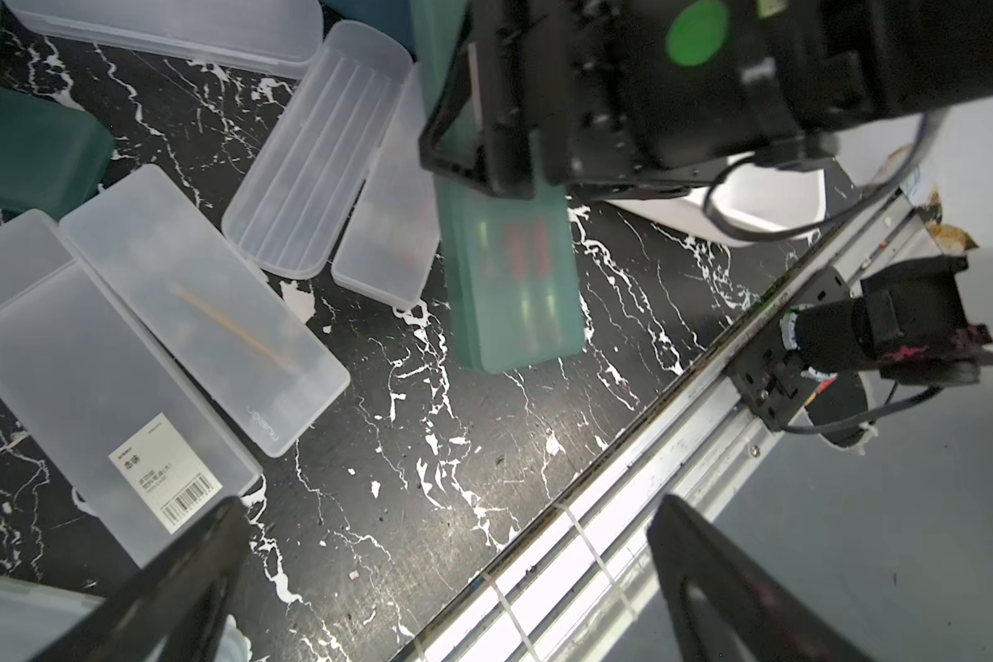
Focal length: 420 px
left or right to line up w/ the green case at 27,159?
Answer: Should be left.
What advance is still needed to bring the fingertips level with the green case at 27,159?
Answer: Approx. 20.4 centimetres.
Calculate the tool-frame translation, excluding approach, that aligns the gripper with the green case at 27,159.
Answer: It's 26.8 centimetres left and 3.5 centimetres up.
